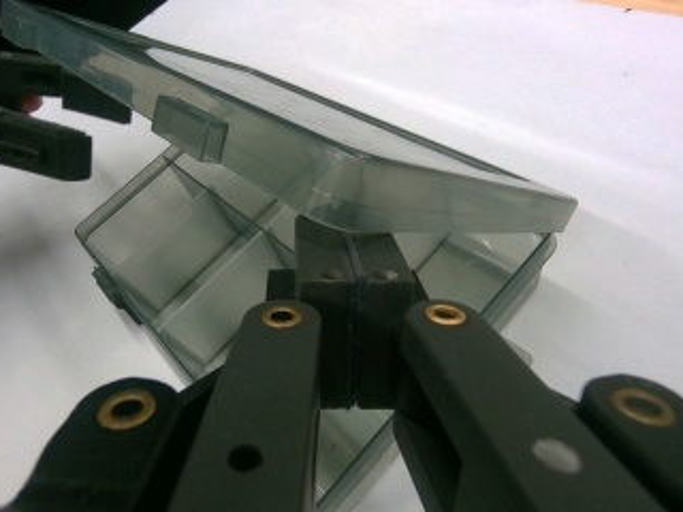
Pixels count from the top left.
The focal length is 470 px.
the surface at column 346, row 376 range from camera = 3 inches.
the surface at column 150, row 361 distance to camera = 9 inches.
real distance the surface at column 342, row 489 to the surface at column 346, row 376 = 3 inches.
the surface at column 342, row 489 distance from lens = 6 inches.
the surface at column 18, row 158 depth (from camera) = 8 inches.
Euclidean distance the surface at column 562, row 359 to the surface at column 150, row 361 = 7 inches.
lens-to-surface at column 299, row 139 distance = 4 inches.
